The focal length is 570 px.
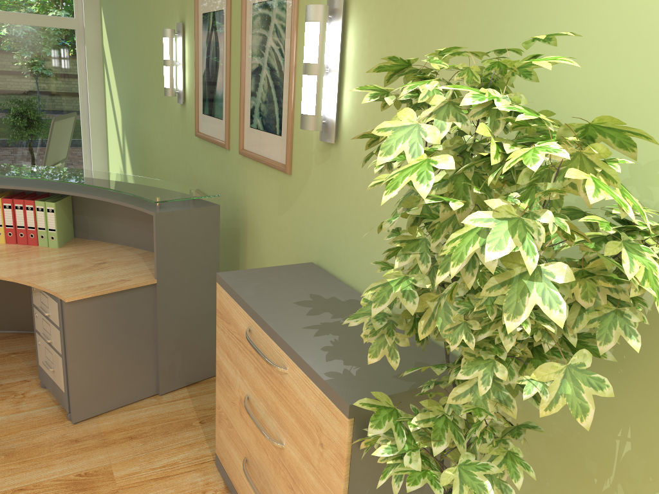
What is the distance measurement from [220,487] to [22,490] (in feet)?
2.79

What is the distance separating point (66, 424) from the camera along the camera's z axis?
2951 millimetres

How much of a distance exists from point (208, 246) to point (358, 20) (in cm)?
157

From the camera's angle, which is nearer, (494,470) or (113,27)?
(494,470)

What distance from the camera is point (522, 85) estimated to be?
1523mm

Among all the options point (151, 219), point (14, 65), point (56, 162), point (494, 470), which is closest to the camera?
point (494, 470)

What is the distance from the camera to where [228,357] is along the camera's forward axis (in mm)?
2394

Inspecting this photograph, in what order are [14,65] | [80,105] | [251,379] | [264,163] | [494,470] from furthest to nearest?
[80,105] → [14,65] → [264,163] → [251,379] → [494,470]

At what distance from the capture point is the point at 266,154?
10.1ft

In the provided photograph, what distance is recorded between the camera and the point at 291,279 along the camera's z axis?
242 cm

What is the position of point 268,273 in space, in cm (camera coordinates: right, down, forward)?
(-27, 11, 248)

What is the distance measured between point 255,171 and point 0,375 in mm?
1935

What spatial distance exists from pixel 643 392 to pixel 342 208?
138cm

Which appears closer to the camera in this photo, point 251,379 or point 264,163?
point 251,379

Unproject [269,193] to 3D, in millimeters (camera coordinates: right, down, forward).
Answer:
(-325, -291, 3086)

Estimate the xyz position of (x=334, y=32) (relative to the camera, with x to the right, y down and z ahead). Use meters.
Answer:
(0.02, -0.86, 2.28)

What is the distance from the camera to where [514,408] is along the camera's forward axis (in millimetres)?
1189

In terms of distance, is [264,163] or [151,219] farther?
[151,219]

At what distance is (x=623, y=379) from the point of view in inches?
52.6

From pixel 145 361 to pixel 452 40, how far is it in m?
2.35

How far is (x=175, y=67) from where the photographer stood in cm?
429

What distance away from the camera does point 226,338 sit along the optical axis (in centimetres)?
240

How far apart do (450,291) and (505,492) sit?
0.50 meters
